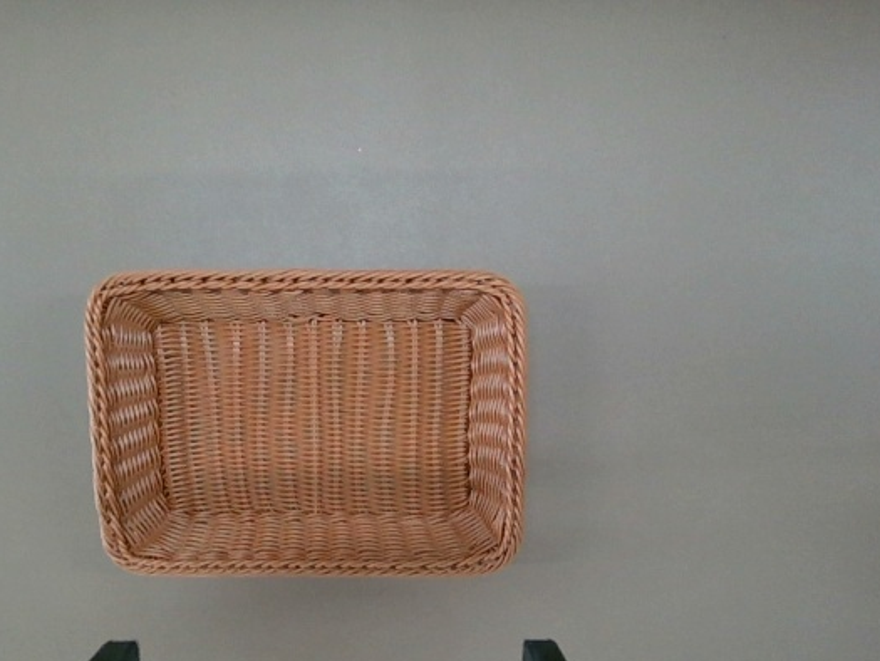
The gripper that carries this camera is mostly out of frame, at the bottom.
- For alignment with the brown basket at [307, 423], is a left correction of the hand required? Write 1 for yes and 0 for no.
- 1
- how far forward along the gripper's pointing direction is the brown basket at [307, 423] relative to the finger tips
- About 41.3 centimeters.
